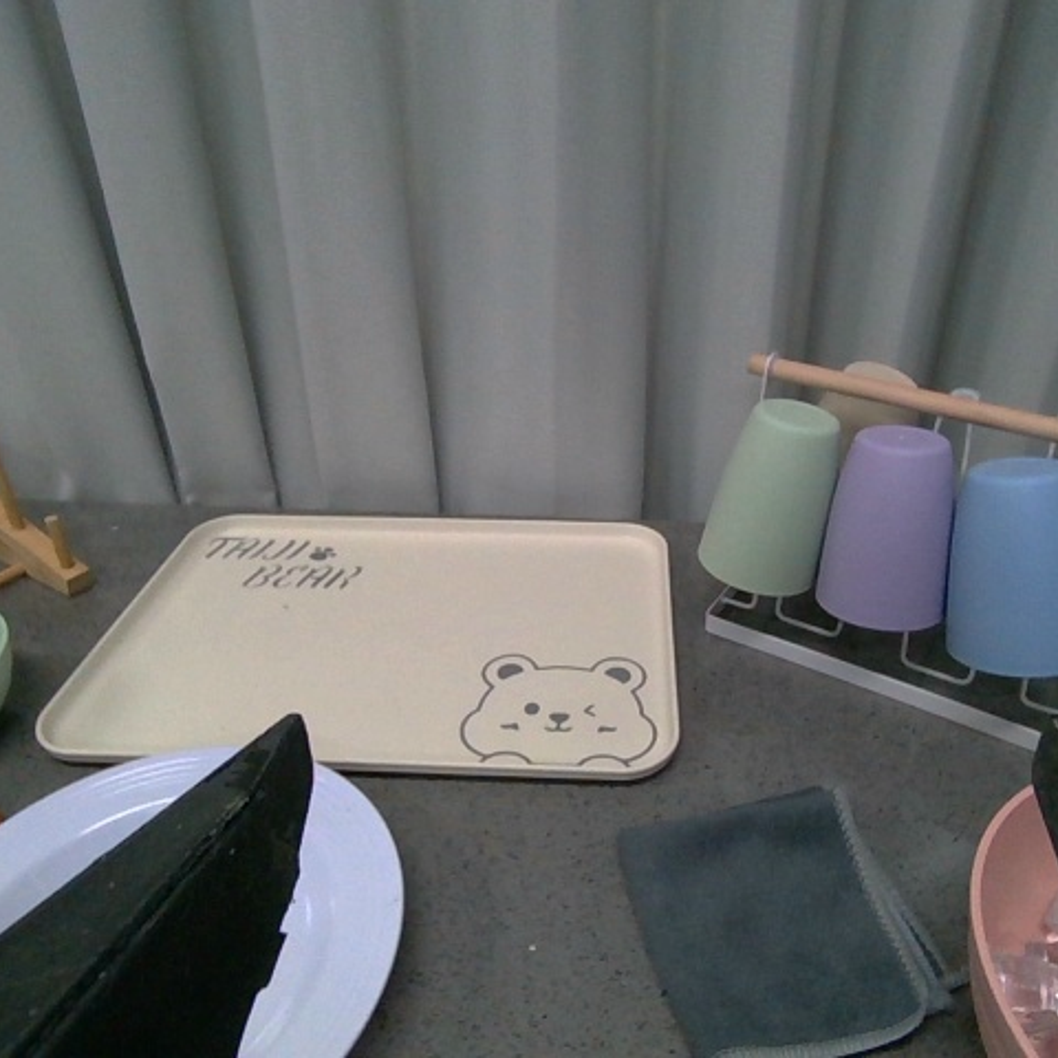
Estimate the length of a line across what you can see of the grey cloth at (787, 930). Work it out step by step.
Physical span ≈ 11.6 cm
Edges: (651, 962), (904, 904)
Span in pixels = √((904 − 651)² + (962 − 904)²) = 260 px
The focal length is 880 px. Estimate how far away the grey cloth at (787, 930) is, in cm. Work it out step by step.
Distance = focal length × physical span ÷ span in pixels = 880 × 11.6 ÷ 260 = 39.3 cm
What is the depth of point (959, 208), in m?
0.63
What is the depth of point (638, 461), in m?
0.73
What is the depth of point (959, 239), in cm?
65.9
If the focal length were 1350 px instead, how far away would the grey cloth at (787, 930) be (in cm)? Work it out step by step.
Distance = focal length × physical span ÷ span in pixels = 1350 × 11.6 ÷ 260 = 60.2 cm
